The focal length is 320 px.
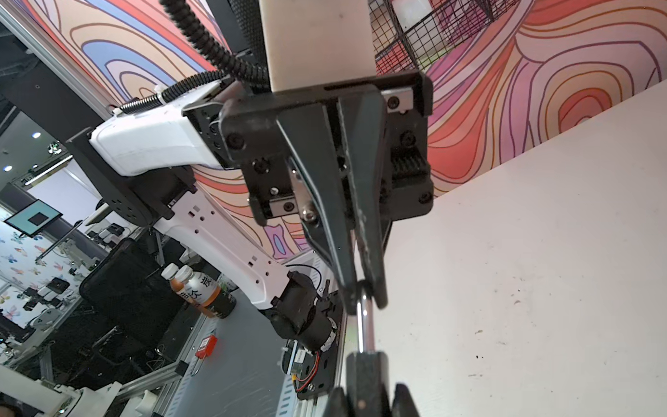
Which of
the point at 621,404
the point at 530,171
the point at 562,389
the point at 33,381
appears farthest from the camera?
the point at 33,381

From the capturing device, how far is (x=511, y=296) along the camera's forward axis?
424mm

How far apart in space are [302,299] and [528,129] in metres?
0.56

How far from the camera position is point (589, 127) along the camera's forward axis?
1.791ft

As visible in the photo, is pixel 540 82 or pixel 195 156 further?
pixel 540 82

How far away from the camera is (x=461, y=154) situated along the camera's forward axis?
0.70 metres

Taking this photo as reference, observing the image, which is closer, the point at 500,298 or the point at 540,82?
the point at 500,298

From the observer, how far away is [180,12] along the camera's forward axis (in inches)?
5.96

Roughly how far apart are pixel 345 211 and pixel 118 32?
76.6 cm

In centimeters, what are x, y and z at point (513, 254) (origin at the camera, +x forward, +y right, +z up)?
(46.6, 27.5, -6.7)

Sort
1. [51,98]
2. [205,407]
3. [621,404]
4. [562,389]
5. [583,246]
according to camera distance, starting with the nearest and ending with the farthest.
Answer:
[621,404] → [562,389] → [583,246] → [205,407] → [51,98]

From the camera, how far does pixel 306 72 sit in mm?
151

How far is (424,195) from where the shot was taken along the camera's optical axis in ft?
0.57

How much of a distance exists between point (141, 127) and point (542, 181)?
1.898ft

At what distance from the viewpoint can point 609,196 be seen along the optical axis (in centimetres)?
42.8

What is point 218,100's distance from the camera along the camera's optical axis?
25.6 cm

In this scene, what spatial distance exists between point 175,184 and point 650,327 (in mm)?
572

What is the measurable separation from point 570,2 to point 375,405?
0.71 meters

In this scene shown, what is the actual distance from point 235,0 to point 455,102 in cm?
55.8

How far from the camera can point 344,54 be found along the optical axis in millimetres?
147

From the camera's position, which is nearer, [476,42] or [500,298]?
[500,298]

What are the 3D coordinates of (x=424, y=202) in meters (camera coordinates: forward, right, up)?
(0.175, 0.051, 0.003)

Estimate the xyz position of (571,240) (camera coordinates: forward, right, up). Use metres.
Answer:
(0.422, 0.336, -0.042)
